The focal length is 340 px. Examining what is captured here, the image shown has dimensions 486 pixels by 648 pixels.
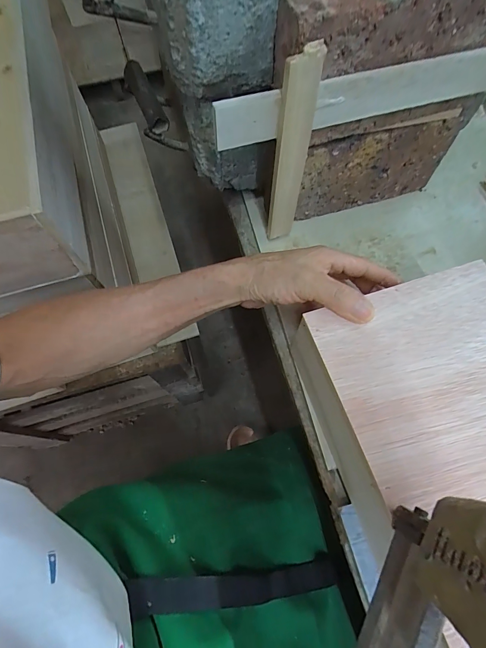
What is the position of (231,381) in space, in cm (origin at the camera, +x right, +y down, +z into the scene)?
(-3.4, 17.2, 99.7)

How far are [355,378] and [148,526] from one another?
0.26 meters

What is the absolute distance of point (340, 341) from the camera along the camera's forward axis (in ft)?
0.85

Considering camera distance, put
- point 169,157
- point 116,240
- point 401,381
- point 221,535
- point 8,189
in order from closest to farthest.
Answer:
point 401,381 → point 221,535 → point 8,189 → point 116,240 → point 169,157

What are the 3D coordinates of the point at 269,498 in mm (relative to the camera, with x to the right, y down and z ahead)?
(29, 185, 356)

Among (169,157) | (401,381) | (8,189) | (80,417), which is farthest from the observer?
(169,157)

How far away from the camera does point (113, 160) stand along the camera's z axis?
2.774ft

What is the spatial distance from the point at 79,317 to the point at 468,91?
399mm

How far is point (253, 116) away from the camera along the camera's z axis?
256mm

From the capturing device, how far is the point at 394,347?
0.26 meters

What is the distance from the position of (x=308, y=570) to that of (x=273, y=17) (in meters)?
0.49

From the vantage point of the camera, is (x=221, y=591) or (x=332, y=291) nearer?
(x=332, y=291)

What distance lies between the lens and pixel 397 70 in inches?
10.39

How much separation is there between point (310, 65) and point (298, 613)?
0.46m

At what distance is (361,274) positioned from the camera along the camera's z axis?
0.991ft

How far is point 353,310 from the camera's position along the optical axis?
10.26 inches

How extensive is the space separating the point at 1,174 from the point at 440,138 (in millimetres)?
502

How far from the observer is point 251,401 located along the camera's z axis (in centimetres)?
96.1

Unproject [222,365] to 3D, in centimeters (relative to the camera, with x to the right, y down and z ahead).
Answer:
(-6.2, 12.9, 104.5)

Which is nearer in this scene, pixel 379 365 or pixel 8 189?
pixel 379 365

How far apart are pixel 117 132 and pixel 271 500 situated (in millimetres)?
894

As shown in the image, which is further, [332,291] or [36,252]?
[36,252]

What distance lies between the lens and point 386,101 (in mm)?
281
